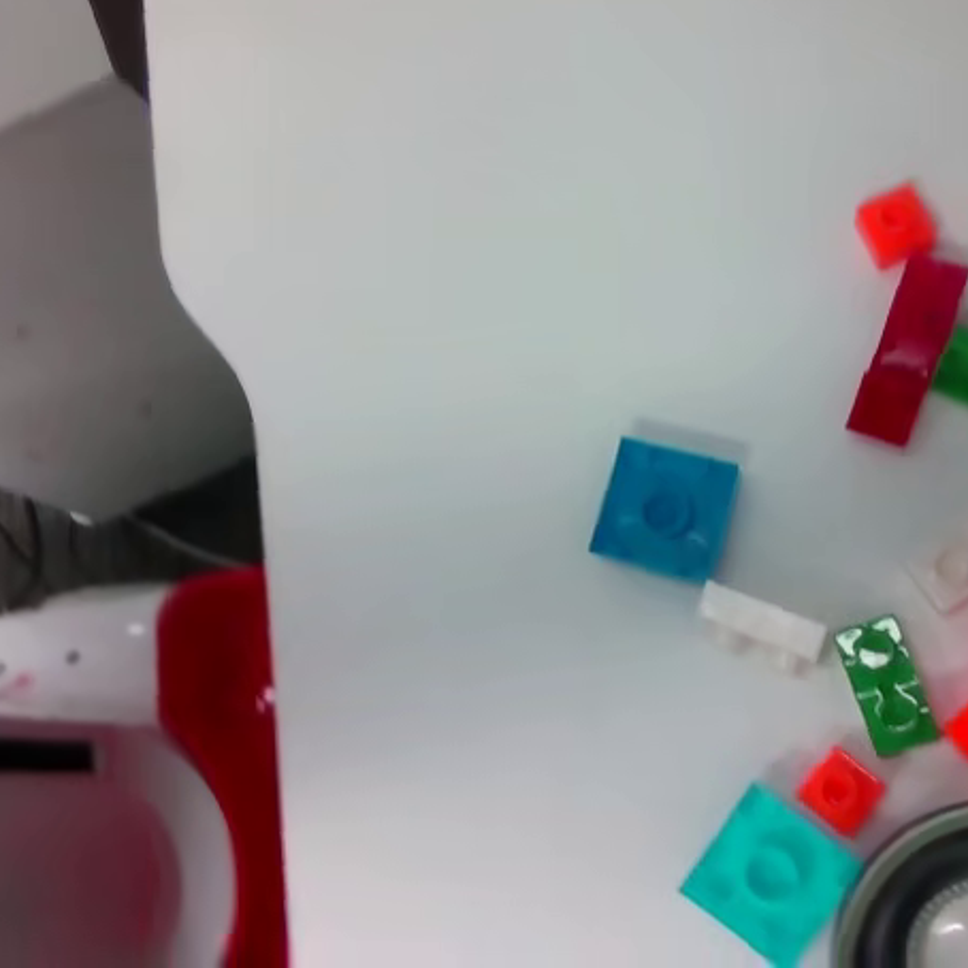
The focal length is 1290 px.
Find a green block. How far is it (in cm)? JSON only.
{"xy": [883, 679], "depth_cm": 31.2}
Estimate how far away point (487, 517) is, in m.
0.346
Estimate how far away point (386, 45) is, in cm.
39.0
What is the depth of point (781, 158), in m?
0.356
